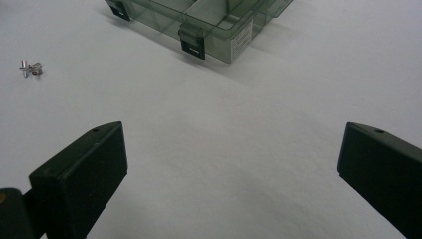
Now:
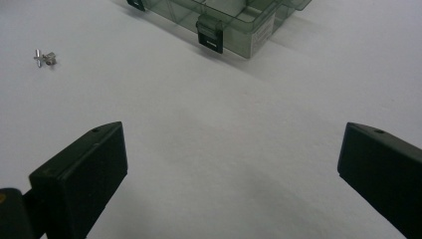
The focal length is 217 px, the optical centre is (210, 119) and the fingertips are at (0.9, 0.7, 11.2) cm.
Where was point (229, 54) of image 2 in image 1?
[211, 60]
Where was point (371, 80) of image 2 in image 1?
[344, 80]
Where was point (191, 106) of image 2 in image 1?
[176, 110]
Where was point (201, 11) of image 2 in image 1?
[182, 20]
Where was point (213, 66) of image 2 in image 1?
[196, 72]
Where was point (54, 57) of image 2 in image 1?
[40, 67]
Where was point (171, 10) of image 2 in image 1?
[155, 19]
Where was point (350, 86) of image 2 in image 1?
[325, 86]
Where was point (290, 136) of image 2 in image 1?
[270, 136]
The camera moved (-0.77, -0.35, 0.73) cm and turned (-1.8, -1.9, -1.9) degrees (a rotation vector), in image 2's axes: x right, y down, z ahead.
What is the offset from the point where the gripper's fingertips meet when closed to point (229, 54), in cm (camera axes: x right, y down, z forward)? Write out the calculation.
Match in image 1: (211, 60)
Lens distortion: small
With the camera's turn undone = (211, 60) rotated by (1.8, 1.9, 1.9) degrees = (220, 53)
Shift in x = 220 - 229 = -9 px, too small to triangulate
Depth ≈ 20.7 cm
Right of the camera = (x - centre x) × depth / focal length = (229 - 210) × 20.7 / 217 = 1.8 cm
Down from the camera = (y - centre y) × depth / focal length = (54 - 119) × 20.7 / 217 = -6.2 cm
Offset = (right, down, depth) - fingertips = (1.8, -6.2, 20.7) - (0.9, 0.7, 11.2) = (0.9, -6.9, 9.5) cm
Between the fingers? no
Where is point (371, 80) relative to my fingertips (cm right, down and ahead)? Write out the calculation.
Match in image 1: (344, 80)
Lens distortion: small
With the camera's turn undone = (344, 80) rotated by (1.8, 1.9, 1.9) degrees = (356, 77)
Shift in x = 356 - 371 = -15 px
Pixels from centre = 356 - 210 = 146 px
Depth = (focal length × move right - pixels from centre × move ahead) / shift = (217 × (-0.77) - 146 × 0.73) / (-15) = (-167.09 - 106.58) / (-15) = -273.67 / (-15) = 18.2 cm
Right of the camera = (x - centre x) × depth / focal length = (371 - 210) × 18.2 / 217 = 13.5 cm
Down from the camera = (y - centre y) × depth / focal length = (80 - 119) × 18.2 / 217 = -3.3 cm
Offset = (right, down, depth) - fingertips = (13.5, -3.3, 18.2) - (0.9, 0.7, 11.2) = (12.6, -4.0, 7.0) cm
Between the fingers? no
